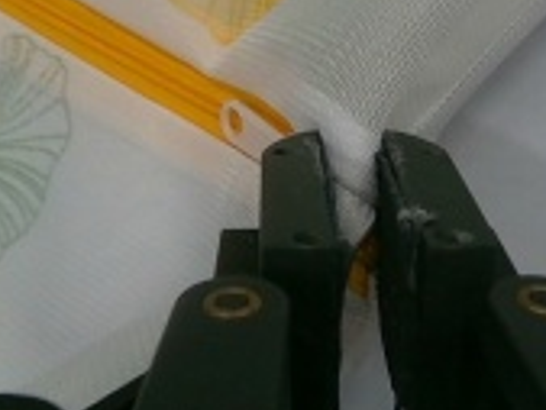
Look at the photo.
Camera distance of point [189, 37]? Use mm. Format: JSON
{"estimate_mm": 134}
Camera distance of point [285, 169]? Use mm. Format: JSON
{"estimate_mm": 91}
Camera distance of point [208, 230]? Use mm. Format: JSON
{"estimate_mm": 112}
